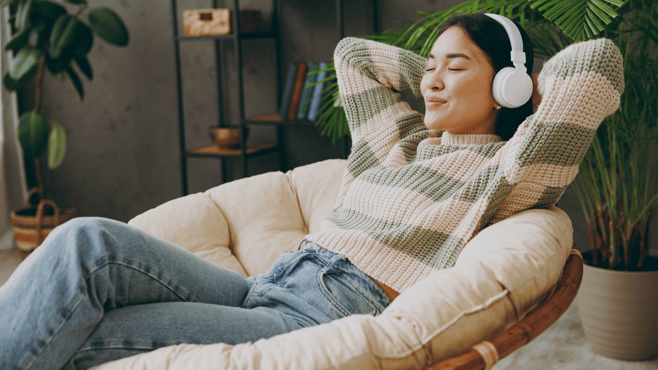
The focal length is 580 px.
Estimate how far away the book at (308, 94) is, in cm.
244.1
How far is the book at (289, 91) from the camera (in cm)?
246.9
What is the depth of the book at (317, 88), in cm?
241.4
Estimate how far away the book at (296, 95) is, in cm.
245.1
